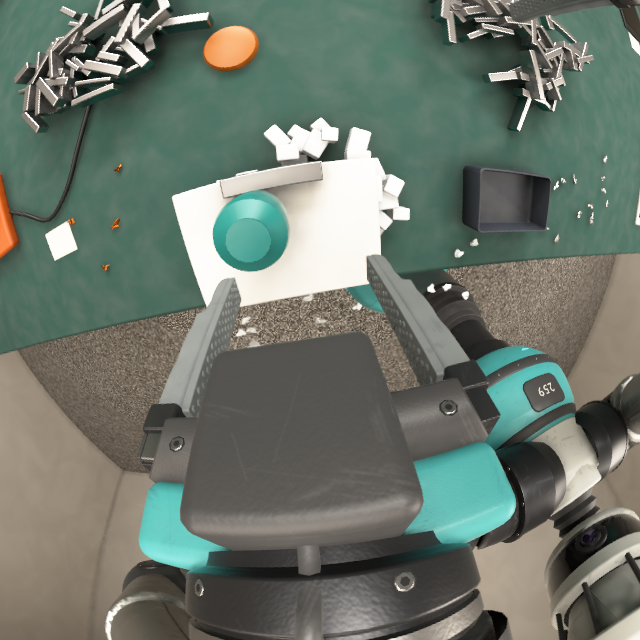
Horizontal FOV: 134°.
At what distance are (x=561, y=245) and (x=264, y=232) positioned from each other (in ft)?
1.827

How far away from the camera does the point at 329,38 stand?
0.661ft

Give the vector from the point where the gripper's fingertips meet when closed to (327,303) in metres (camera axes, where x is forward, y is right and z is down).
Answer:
(1.106, 0.046, -0.051)

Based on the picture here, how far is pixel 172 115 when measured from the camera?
235 mm

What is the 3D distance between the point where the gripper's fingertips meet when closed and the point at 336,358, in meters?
0.126

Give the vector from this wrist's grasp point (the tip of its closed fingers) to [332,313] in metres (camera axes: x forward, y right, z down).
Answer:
(1.139, 0.071, -0.005)

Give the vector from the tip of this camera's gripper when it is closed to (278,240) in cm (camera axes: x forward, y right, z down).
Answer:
(3.5, -2.0, -3.4)

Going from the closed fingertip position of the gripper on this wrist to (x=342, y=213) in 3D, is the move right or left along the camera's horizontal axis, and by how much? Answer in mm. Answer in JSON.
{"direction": "right", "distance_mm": 35}

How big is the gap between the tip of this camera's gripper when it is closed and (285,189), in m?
0.142

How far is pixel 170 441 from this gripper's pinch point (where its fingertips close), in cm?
12.6

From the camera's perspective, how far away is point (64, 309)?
0.354m

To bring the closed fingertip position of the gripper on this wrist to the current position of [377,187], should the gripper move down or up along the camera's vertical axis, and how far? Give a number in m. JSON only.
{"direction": "up", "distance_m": 0.119}

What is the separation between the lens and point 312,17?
0.595 feet

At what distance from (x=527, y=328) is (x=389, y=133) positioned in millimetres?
1858

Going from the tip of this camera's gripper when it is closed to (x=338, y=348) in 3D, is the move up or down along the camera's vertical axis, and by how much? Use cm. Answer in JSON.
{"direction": "down", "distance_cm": 3.1}

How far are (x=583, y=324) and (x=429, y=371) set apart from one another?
2728 mm

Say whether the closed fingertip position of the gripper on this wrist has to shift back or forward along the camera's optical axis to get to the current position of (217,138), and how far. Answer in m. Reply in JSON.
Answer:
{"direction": "forward", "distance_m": 0.097}

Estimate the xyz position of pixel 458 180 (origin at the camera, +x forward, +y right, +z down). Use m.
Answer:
(0.314, 0.194, -0.195)

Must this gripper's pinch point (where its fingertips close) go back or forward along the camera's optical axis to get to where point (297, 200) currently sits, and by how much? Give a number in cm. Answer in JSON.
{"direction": "forward", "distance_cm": 9.8}

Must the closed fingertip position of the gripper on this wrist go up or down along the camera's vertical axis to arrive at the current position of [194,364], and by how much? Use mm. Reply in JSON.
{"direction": "down", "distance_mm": 44}
